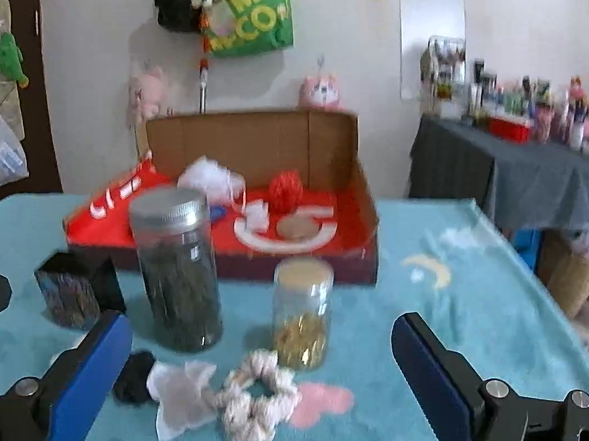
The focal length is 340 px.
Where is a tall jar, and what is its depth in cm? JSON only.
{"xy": [177, 272], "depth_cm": 23.0}
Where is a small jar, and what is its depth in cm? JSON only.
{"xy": [303, 313], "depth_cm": 22.1}
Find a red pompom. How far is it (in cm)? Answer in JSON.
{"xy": [286, 191], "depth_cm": 47.7}
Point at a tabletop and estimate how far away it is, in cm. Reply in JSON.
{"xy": [457, 266], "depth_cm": 34.8}
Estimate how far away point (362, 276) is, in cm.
32.5
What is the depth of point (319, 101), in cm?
124.6
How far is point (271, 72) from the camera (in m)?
1.318
